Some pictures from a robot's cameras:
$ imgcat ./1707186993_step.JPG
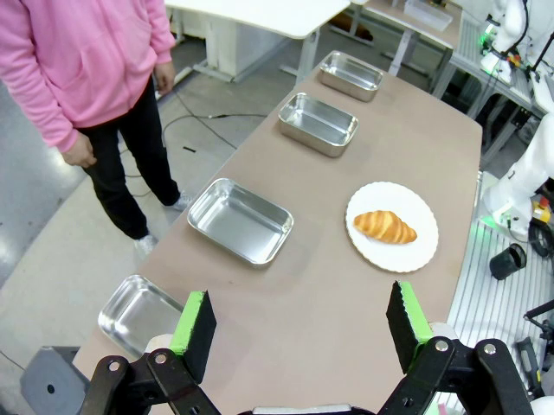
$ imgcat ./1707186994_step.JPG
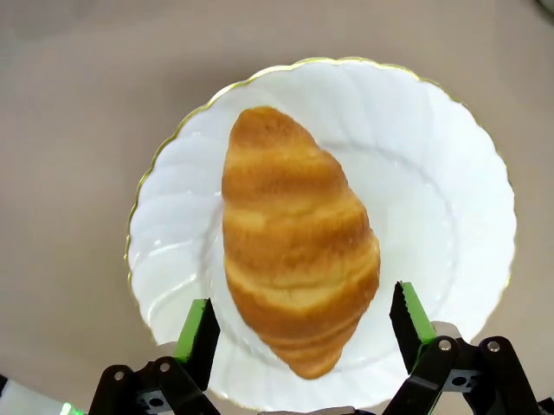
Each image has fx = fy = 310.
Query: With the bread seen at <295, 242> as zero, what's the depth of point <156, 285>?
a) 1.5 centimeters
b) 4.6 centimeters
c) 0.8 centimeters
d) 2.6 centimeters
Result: b
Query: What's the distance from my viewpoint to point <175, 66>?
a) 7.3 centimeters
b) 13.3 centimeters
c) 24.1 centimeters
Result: b
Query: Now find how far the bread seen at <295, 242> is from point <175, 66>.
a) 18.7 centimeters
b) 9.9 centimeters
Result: b
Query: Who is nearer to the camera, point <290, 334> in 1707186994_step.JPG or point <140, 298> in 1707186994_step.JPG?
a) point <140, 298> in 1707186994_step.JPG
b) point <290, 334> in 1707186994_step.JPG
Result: b
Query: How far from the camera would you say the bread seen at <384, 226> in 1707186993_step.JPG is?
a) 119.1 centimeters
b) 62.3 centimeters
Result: b
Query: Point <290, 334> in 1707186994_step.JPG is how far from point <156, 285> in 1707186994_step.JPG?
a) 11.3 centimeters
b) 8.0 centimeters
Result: b
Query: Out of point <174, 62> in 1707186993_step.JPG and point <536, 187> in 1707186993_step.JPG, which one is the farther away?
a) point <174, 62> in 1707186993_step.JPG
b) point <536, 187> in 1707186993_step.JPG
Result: a
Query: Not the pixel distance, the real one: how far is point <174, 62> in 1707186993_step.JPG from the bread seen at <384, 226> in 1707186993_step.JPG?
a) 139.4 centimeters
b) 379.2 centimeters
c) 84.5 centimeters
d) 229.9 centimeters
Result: d
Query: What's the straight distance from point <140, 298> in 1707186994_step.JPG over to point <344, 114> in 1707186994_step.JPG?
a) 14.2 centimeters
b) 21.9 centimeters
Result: a
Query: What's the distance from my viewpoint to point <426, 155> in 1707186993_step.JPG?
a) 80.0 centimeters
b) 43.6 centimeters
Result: a
